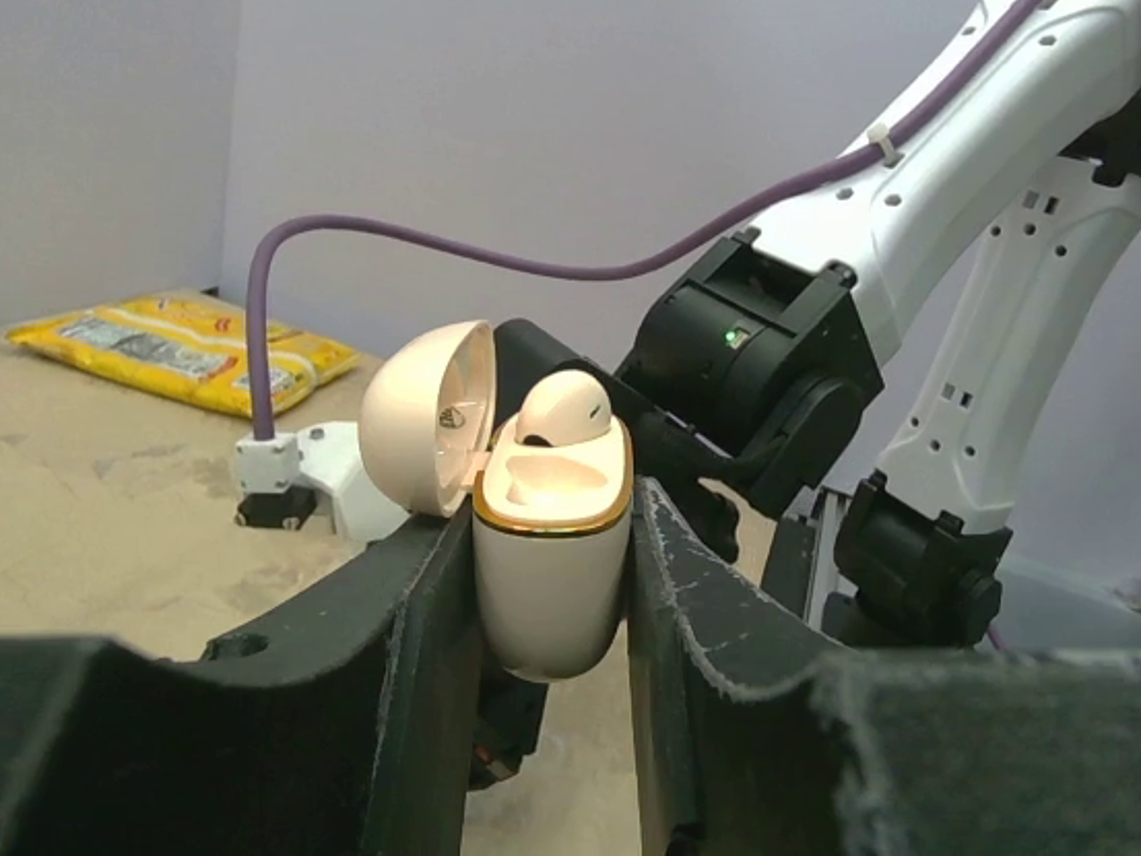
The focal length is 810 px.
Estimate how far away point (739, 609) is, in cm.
8.7
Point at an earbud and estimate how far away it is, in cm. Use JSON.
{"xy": [568, 407], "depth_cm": 12.7}
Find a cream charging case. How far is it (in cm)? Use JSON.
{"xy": [549, 504], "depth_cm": 10.8}
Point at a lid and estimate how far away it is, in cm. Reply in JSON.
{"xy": [430, 401], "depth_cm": 10.5}
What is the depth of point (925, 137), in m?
0.317
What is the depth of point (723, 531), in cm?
30.5
